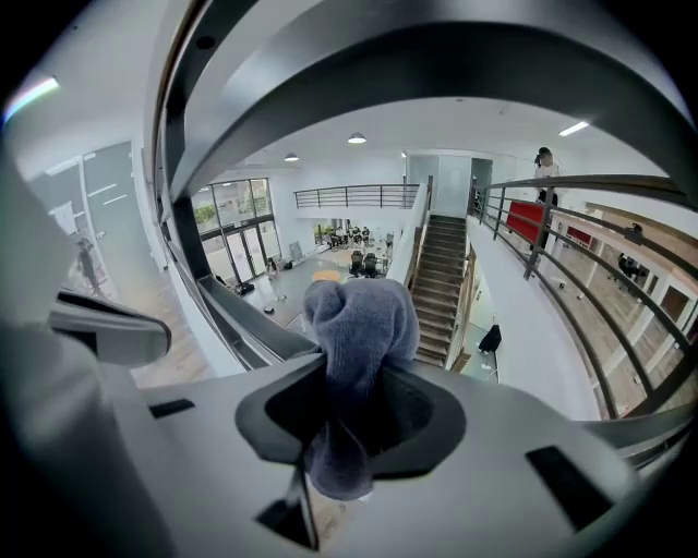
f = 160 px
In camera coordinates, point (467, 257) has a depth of three hundred eighty-six centimetres.
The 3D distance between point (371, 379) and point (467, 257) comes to four hundred ninety centimetres.
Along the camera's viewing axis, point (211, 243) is five hundred thirty-four centimetres out.
